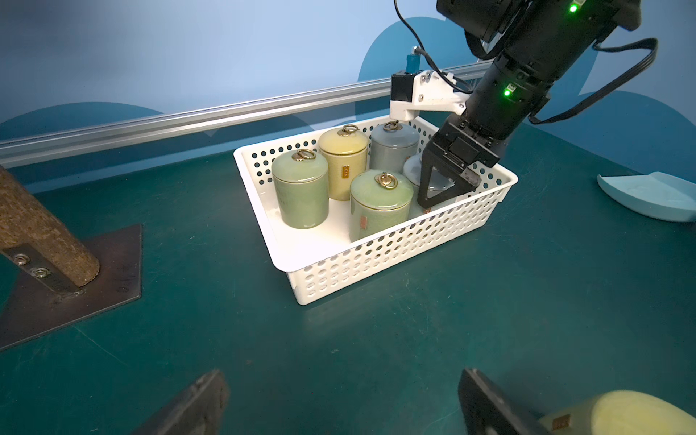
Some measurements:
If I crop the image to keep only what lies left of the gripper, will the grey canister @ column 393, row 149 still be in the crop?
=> No.
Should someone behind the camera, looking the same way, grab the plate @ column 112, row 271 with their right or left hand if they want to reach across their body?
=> Right.
